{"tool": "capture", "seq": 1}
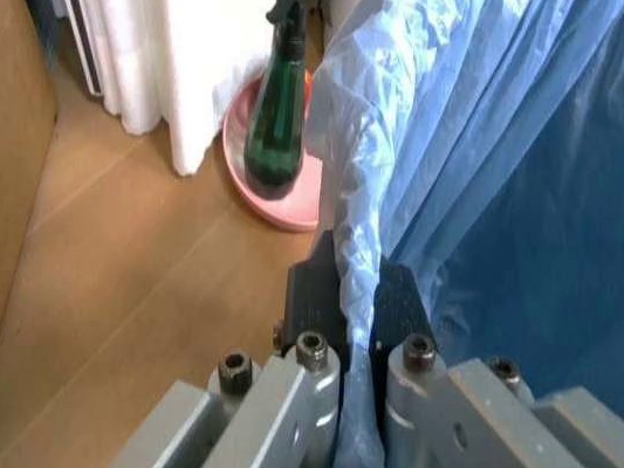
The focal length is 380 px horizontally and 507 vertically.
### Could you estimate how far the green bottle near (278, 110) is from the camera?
17.5 inches

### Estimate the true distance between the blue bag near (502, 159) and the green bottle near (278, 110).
11.4 inches

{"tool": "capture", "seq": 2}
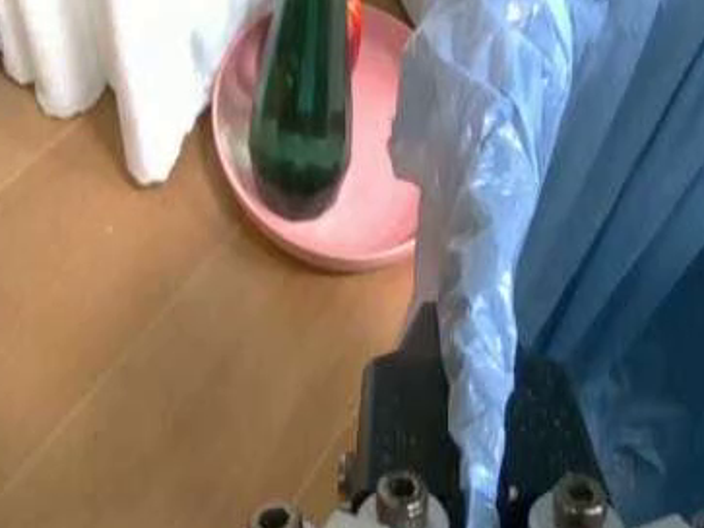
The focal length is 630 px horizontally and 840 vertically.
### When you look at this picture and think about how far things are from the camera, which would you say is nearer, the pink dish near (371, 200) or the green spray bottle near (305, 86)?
The green spray bottle

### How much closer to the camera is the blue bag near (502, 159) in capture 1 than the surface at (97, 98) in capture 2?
12.8 inches

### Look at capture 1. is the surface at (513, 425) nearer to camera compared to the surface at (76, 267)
Yep

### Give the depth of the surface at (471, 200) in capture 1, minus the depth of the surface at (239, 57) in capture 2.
-12.4 inches

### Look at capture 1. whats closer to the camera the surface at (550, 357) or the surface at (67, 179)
The surface at (550, 357)

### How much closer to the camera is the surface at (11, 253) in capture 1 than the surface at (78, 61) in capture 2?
3.8 inches

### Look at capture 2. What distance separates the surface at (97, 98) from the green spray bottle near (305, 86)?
7.5 inches

